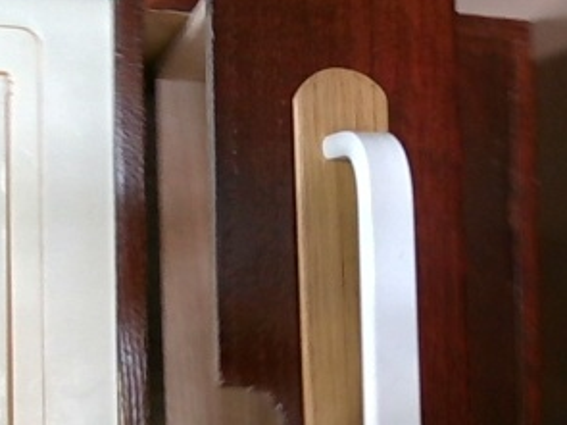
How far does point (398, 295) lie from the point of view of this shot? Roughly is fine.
Somewhere near 8 in.

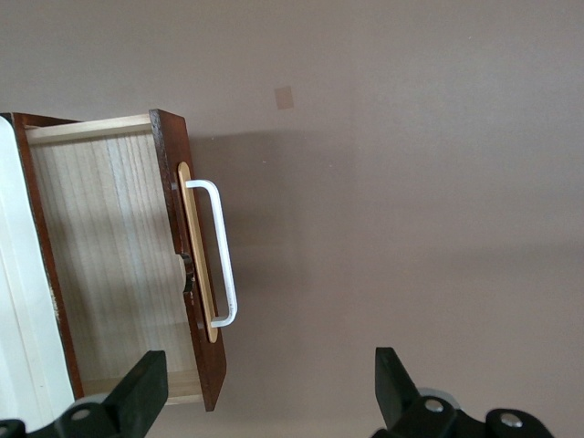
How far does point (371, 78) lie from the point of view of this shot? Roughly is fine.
Somewhere near 19 in.

